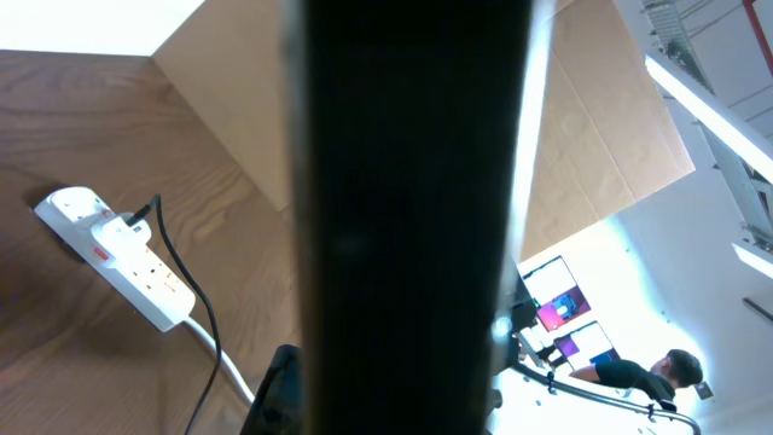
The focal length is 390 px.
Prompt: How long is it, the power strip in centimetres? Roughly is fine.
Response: ~20 cm

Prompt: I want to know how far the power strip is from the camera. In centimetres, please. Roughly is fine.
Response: ~44 cm

